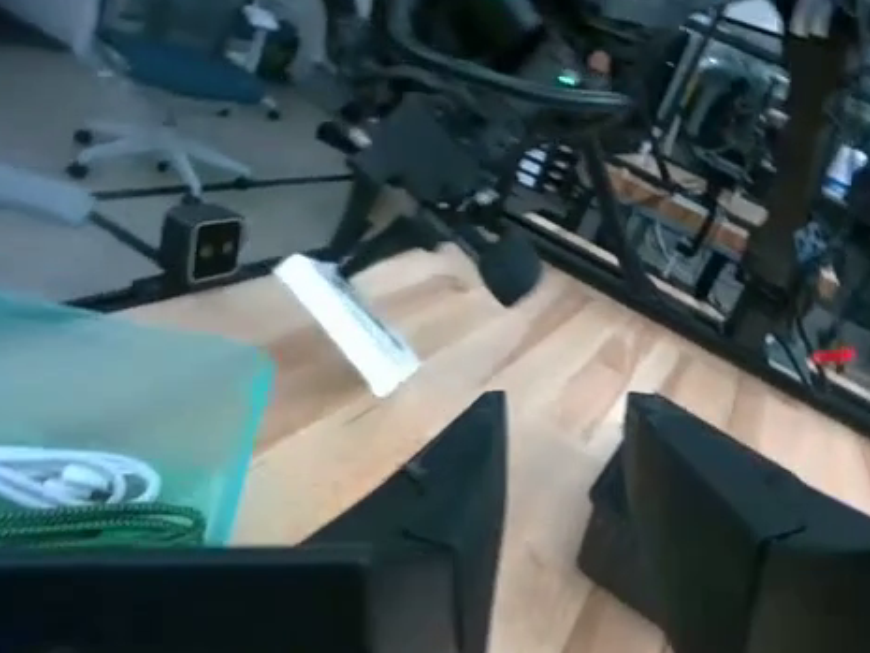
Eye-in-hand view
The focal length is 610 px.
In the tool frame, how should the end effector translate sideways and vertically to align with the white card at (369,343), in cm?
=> 9 cm to the left, 7 cm down
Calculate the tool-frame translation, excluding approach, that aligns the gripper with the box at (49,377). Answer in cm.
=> 22 cm to the left, 6 cm down
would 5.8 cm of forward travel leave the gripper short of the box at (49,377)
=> yes
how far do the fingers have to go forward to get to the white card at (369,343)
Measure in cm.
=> 19 cm
